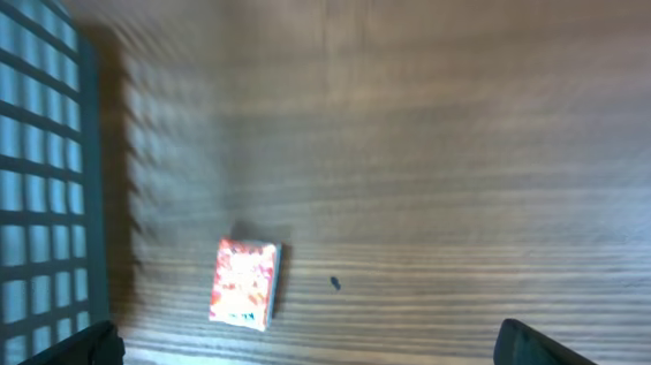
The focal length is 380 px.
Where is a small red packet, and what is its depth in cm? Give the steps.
Pixel: (248, 259)
Edge pixels: (238, 325), (250, 242)
Size in the image = √((250 − 238)² + (325 − 242)²) = 84 px
Real size ≈ 7.0 cm
Depth = focal length × real size / size in the image = 380 × 7.0 / 84 = 31.7 cm
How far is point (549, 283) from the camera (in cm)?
31.1
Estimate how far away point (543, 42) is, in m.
0.321
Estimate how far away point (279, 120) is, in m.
0.349
